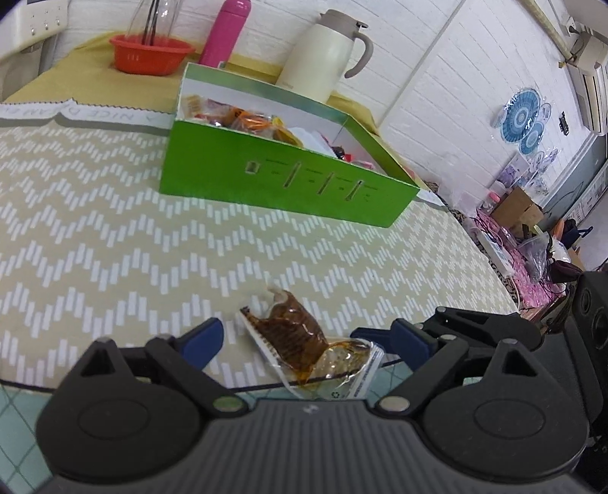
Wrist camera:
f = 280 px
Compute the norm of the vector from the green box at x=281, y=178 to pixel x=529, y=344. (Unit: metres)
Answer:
approximately 0.24 metres
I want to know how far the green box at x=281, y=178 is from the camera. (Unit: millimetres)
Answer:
approximately 242 millimetres
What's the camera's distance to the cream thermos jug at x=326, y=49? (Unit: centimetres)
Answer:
approximately 50 centimetres
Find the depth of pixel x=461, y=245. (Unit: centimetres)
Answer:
approximately 48 centimetres
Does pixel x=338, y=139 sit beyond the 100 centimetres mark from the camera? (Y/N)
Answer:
N
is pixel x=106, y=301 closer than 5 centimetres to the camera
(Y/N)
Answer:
N
